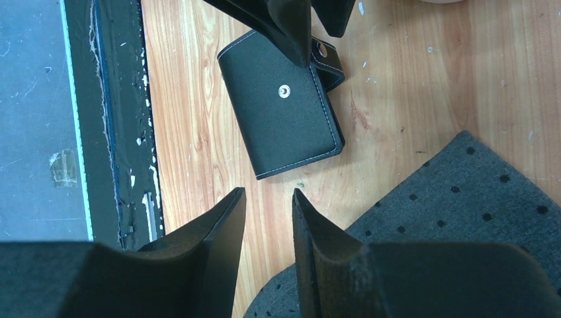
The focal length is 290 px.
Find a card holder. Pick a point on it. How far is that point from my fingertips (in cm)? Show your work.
Where the fingertips would meet: at (266, 194), depth: about 14.9 cm
Card holder: at (277, 91), depth: about 20.1 cm
Ahead = object depth - fingertip depth = 20.1 - 14.9 = 5.2 cm
Right of the fingertips: about 0.6 cm
Down from the fingertips: about -6.6 cm
Total distance = sqrt(ahead^2 + right^2 + down^2) = sqrt(5.2^2 + 0.6^2 + (-6.6)^2) = 8.4 cm
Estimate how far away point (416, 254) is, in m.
0.033
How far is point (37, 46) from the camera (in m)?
0.367
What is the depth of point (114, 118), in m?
0.315
